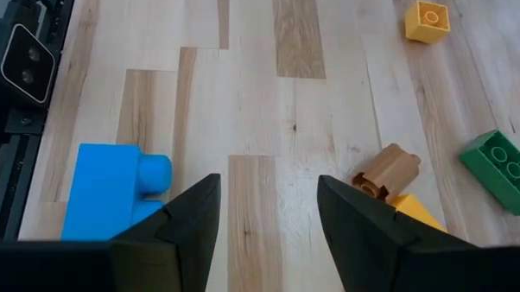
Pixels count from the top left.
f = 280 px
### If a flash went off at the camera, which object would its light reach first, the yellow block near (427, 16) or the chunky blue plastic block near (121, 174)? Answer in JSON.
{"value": "the chunky blue plastic block"}

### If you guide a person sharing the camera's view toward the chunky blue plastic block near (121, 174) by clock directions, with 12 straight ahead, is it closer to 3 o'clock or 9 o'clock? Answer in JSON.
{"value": "9 o'clock"}

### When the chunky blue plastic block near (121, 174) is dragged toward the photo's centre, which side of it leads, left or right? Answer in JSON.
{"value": "right"}

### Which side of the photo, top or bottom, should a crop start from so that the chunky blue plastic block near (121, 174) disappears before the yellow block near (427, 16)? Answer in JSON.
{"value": "bottom"}

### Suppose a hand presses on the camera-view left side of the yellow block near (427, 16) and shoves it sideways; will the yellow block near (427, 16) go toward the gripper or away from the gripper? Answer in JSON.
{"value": "away from the gripper"}

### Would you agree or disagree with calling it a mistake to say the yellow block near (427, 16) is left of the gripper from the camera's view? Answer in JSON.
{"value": "agree"}

